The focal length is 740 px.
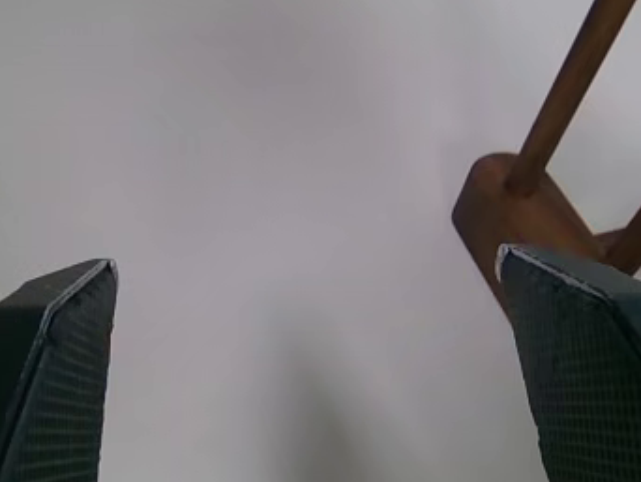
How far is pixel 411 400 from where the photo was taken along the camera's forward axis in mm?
187

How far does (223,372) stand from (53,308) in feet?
0.374

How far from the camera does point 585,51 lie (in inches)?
6.96

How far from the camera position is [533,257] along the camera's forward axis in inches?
3.88

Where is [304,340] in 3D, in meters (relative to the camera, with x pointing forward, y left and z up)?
(0.195, 0.004, -0.026)

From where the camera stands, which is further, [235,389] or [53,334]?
[235,389]

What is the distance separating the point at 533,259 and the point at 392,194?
136mm

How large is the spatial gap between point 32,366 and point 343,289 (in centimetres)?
14.5

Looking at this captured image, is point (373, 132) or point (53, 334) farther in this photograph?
point (373, 132)

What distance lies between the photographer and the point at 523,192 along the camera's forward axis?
203 millimetres

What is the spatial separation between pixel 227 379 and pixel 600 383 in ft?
0.391

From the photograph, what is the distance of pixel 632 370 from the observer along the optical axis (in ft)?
0.238

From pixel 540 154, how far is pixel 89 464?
147 millimetres

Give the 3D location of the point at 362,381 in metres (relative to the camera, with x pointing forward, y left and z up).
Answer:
(0.189, -0.010, -0.035)

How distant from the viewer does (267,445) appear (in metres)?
0.174

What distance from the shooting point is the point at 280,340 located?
0.194m

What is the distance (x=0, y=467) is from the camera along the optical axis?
5.8cm

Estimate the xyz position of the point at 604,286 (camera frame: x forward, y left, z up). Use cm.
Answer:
(8.2, -3.0, -0.5)

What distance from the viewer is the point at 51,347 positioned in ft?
0.231

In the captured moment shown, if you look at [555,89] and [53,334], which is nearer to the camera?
[53,334]
